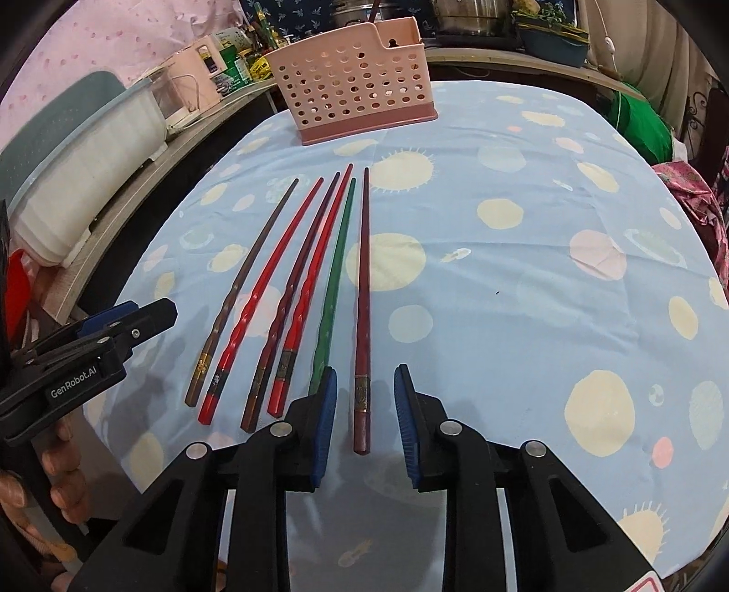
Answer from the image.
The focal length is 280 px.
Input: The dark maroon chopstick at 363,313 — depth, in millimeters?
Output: Somewhere near 165 millimeters.
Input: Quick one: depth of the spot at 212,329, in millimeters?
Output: It's roughly 191 millimeters from the lens.
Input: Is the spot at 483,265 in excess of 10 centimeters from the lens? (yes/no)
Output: yes
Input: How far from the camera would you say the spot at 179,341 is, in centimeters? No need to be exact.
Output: Maybe 20 centimeters.
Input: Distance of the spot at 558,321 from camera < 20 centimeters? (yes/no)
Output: yes
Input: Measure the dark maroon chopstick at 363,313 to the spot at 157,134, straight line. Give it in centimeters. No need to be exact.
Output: It's about 59 centimeters.
